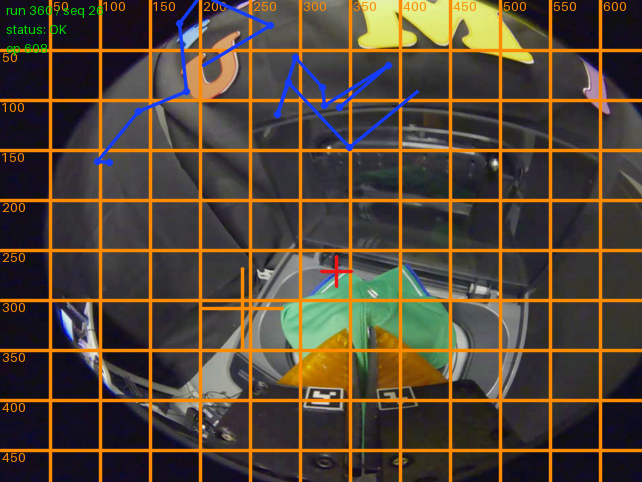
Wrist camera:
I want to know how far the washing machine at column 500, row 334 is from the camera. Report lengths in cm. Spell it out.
eighteen centimetres

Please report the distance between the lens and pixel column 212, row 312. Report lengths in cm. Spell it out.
one hundred six centimetres

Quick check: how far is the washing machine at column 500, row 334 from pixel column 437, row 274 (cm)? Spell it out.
thirteen centimetres

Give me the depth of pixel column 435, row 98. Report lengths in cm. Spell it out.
thirty-two centimetres

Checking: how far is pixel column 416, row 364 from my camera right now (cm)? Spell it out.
eight centimetres

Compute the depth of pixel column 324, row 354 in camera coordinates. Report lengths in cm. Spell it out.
ten centimetres

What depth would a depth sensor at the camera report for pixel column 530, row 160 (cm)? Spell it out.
ten centimetres

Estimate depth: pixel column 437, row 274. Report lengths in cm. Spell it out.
twenty-five centimetres

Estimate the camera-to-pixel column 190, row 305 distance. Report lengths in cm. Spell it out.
ninety-eight centimetres

